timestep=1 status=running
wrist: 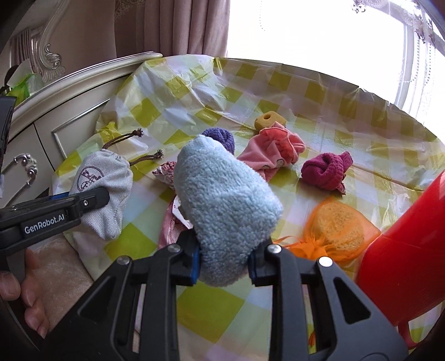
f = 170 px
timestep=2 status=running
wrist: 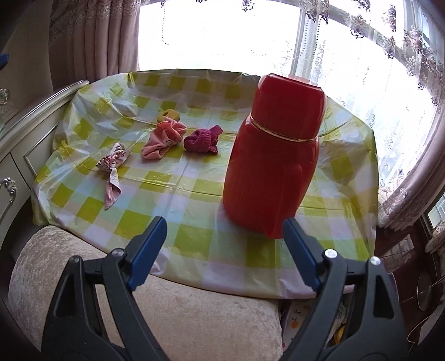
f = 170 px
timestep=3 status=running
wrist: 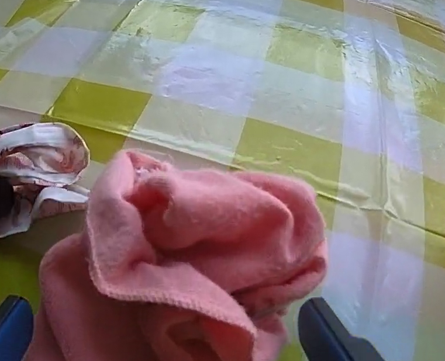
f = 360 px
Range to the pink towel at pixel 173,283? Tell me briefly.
That's 0.089 m.
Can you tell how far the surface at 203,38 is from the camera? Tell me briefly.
Maybe 0.244 m.
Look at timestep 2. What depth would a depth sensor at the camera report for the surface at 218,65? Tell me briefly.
0.631 m.
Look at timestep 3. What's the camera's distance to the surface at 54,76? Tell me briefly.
0.213 m.
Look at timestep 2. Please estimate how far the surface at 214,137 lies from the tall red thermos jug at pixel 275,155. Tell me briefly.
approx 0.260 m
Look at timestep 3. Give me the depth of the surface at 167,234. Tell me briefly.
The camera is 0.097 m from the surface at 167,234.
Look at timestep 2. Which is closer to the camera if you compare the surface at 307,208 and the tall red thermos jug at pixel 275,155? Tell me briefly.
The tall red thermos jug at pixel 275,155 is nearer.
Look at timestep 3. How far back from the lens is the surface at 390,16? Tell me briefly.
It's roughly 0.300 m from the lens.
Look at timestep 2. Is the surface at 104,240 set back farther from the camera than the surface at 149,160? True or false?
False.
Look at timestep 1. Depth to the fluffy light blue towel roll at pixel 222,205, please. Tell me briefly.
Maybe 0.090 m.
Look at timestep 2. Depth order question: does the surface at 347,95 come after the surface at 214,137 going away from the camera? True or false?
True.
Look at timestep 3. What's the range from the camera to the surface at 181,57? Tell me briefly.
The camera is 0.229 m from the surface at 181,57.
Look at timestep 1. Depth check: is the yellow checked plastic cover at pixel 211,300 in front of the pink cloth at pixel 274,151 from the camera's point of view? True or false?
True.
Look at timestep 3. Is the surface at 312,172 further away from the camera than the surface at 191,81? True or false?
False.
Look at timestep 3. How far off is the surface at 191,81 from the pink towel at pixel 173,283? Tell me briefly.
About 0.154 m apart.
